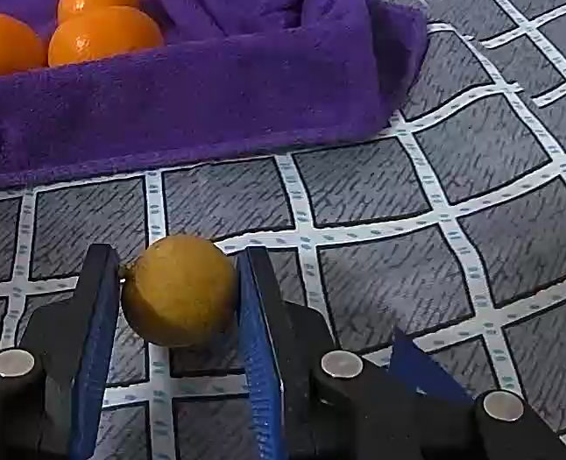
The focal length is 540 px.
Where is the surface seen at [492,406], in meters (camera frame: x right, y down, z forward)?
(0.033, 0.028, 0.076)

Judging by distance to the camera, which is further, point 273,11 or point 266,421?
point 273,11

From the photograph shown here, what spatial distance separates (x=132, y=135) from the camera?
0.523 feet

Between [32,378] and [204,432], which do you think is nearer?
[32,378]

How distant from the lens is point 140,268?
113mm

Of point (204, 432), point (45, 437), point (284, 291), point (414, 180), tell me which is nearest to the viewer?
point (45, 437)

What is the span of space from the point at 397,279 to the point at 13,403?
0.102 metres

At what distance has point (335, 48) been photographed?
15.4 centimetres

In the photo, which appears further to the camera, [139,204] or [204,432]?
[139,204]

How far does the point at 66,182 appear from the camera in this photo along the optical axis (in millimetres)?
165

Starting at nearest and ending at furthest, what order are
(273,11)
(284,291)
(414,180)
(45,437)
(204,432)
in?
(45,437), (204,432), (284,291), (414,180), (273,11)

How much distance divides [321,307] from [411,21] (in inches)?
4.65

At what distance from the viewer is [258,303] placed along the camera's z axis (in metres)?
0.100

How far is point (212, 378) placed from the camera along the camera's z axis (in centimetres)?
12.7

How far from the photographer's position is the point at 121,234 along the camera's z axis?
0.154 metres

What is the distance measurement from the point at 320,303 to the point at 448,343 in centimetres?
3.5

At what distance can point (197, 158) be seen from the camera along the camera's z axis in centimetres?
16.8

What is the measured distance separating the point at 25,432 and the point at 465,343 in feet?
0.342

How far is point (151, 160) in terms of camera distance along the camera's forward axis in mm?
165

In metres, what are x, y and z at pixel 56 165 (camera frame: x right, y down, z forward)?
(-0.072, -0.020, 0.161)

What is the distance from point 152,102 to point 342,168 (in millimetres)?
61

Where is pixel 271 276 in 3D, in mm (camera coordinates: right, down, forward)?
(-2, 9, 108)

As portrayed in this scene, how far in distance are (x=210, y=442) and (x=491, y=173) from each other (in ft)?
0.363
